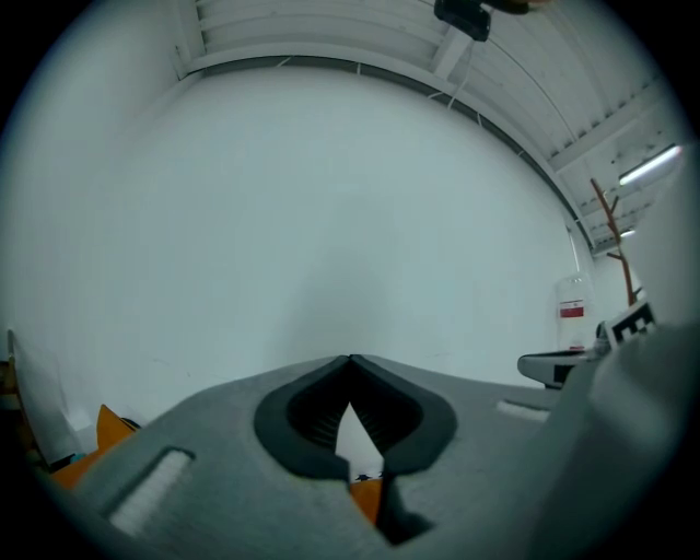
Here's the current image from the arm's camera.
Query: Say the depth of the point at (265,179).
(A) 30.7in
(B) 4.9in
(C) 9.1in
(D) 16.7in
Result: D
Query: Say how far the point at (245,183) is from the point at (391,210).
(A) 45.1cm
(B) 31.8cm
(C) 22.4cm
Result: A
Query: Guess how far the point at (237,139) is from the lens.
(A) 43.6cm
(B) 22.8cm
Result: A
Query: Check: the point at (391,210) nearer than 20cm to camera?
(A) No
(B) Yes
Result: A
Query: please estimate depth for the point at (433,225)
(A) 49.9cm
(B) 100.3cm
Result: A
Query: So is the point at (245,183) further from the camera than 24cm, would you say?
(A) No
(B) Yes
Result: B
